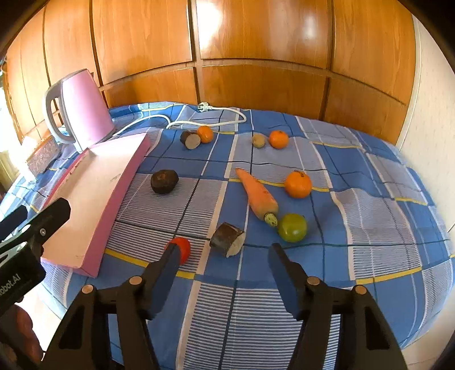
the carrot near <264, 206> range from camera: 195 mm
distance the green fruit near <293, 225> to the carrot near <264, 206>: 40 mm
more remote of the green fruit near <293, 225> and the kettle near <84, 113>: the kettle
